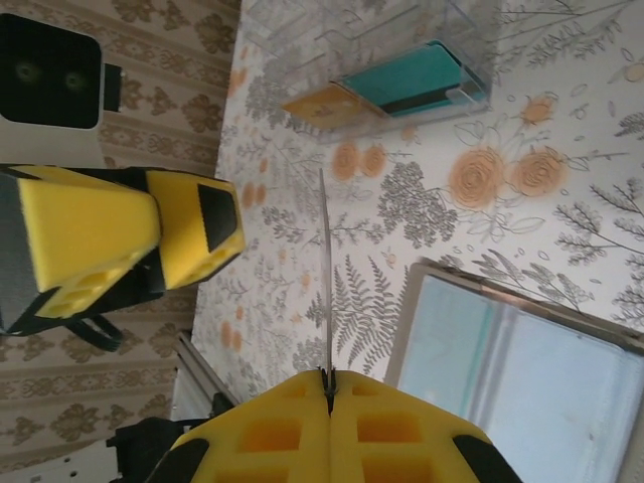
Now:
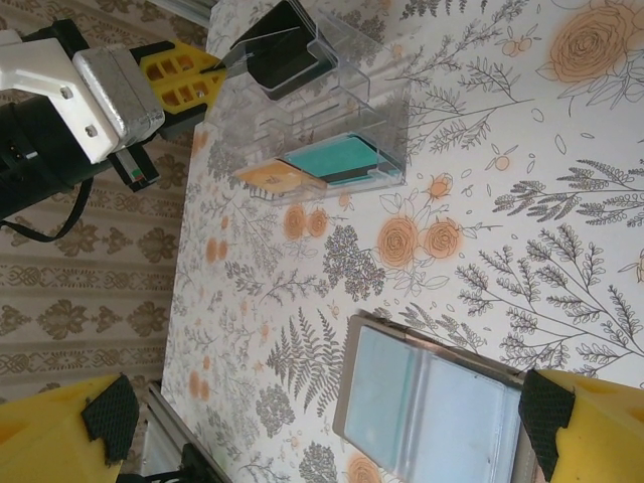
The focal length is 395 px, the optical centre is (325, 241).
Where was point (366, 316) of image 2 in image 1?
[430, 265]
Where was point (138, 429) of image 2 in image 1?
[168, 375]
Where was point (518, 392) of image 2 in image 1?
[641, 359]
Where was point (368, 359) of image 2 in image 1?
[432, 313]
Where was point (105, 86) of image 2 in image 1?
out of view
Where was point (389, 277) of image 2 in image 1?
[463, 220]
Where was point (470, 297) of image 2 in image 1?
[573, 242]
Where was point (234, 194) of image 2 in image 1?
[275, 134]
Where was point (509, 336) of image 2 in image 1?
[628, 290]
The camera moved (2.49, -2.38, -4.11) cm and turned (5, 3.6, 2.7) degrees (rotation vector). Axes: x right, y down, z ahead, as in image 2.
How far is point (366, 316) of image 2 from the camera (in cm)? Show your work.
Match in image 1: (430, 265)
Lens distortion: small
Without the rotation = (430, 265) rotated by (-5, -3.6, -2.7) degrees = (406, 295)
Shift in x = 406 − 366 = 40 px
Pixels from centre = 406 − 325 = 81 px
Depth = (focal length × move right − pixels from centre × move ahead) ÷ shift = (395 × 2.49 − 81 × (-4.11)) ÷ 40 = (983.55 − (-332.91)) ÷ 40 = 1316.46 ÷ 40 = 32.9 cm
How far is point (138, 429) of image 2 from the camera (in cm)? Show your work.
Match in image 1: (168, 375)
Lens distortion: small
Without the rotation = (168, 375) rotated by (-5, -3.6, -2.7) degrees = (140, 428)
Shift in x = 140 − 138 = 2 px, too small to triangulate
Depth ≈ 74.0 cm
